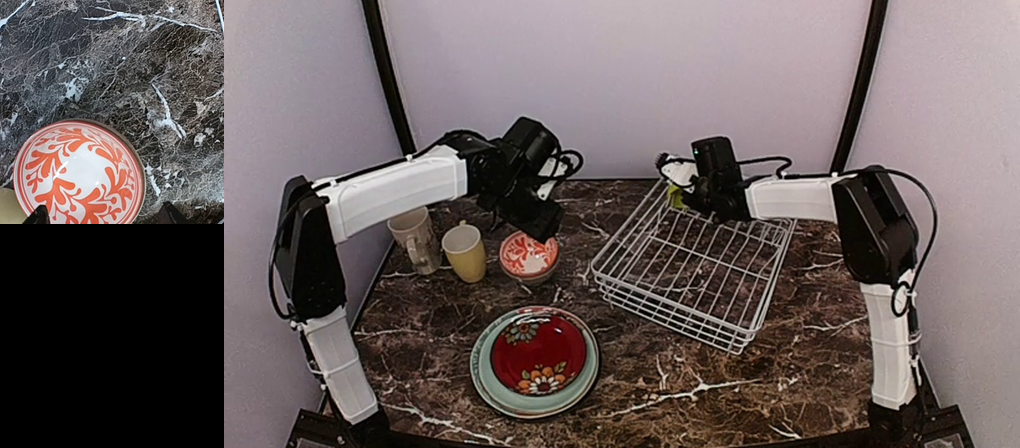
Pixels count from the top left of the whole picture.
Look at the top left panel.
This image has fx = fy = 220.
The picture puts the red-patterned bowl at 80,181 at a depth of 22.2 cm.
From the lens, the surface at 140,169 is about 17.7 cm away.
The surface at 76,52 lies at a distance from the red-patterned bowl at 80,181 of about 15.3 cm.
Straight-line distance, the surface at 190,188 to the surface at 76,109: 16.4 cm.
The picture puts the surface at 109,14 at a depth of 25.6 cm.
